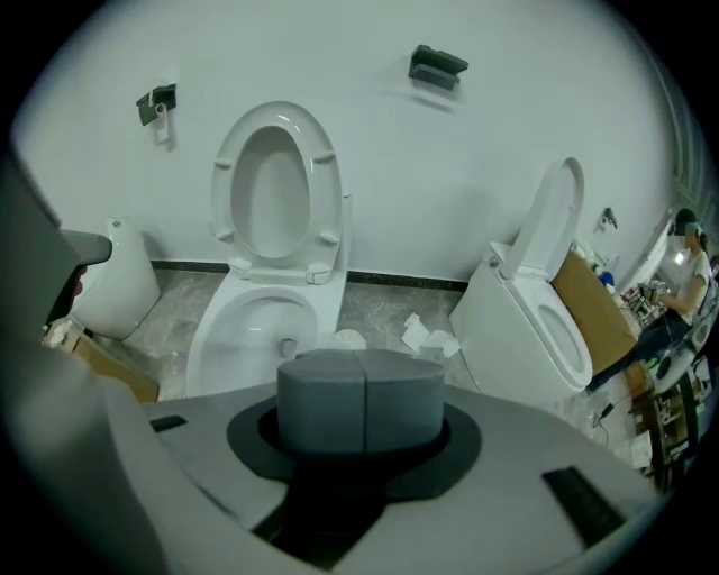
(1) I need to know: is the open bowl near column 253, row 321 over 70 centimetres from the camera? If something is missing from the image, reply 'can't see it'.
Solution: No
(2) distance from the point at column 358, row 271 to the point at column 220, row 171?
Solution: 78.0 centimetres
